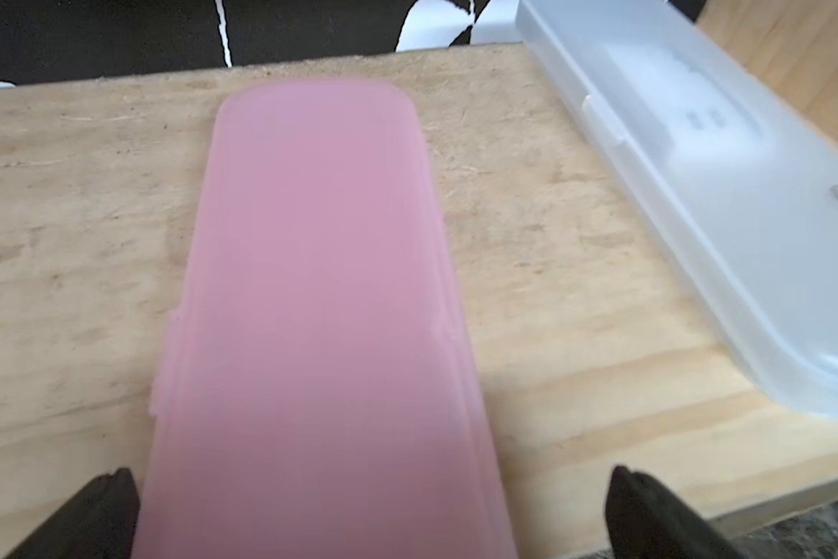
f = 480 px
gap between jaw tips and the pink case at pixel (x=326, y=543)?
1.3 cm

